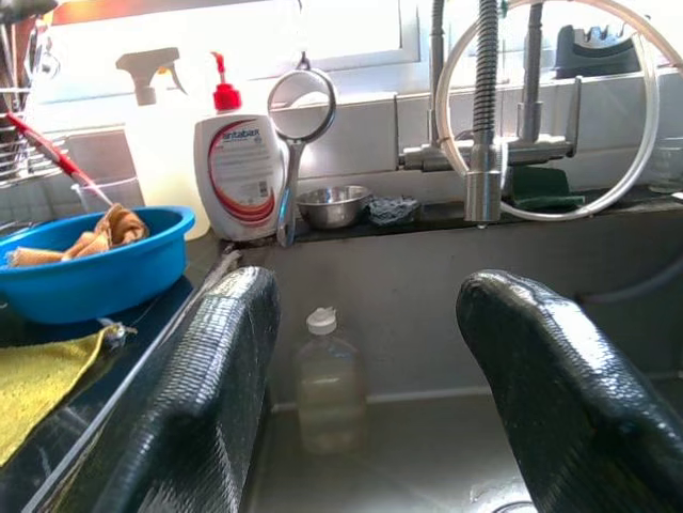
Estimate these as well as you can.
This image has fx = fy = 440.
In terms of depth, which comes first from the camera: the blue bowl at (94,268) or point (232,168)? The blue bowl at (94,268)
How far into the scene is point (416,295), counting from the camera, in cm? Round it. 50 cm
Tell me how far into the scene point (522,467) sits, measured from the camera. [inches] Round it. 3 in
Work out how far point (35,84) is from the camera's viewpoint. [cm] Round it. 46 cm
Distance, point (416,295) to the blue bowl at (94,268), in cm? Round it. 33 cm
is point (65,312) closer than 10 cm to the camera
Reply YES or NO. NO
